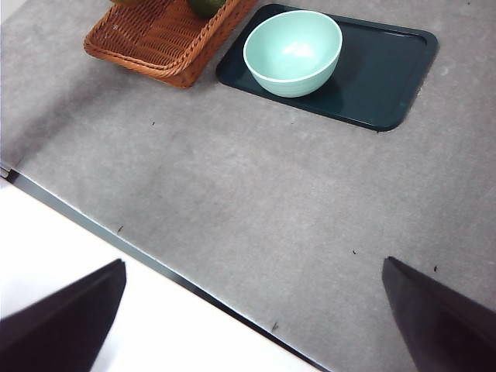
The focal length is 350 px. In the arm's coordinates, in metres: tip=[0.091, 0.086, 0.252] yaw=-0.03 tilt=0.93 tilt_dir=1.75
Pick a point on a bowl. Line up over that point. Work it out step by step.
Bowl: pixel (291, 50)
Where the gripper would land: (321, 345)
Error right in the image: about -0.006 m
Error up in the image: about 0.358 m
Image right, in the arm's axes = (cos(yaw), sin(yaw)) = (cos(-0.03), sin(-0.03)) = (1.000, -0.030)
Image up, in the arm's axes = (-sin(yaw), cos(yaw)) = (0.030, 1.000)
Move = error right * image right + error up * image up = -0.006 * (1.000, -0.030) + 0.358 * (0.030, 1.000) = (0.005, 0.358) m
Goal = tip + move = (0.091, 0.086) + (0.005, 0.358) = (0.096, 0.444) m
Distance to move = sqrt(0.005^2 + 0.358^2) = 0.358 m
Lined up before the move (within 0.02 m)? 0.358 >= 0.02, so no
